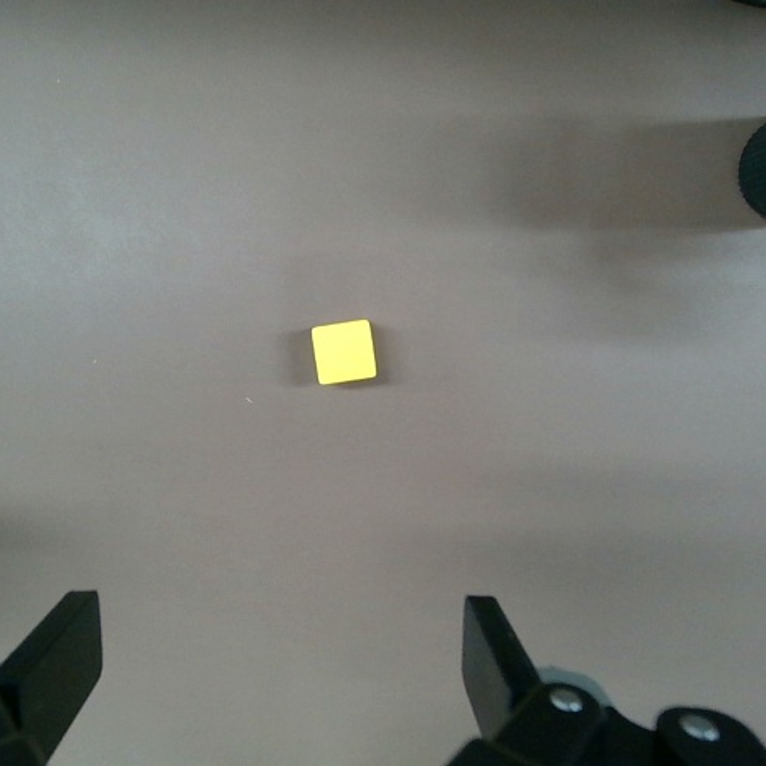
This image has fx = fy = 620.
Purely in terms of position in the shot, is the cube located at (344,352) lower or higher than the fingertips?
The cube located at (344,352) is higher in the shot.
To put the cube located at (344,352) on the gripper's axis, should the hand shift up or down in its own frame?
Shift up.
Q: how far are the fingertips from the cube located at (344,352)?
The cube located at (344,352) is 0.37 m away.
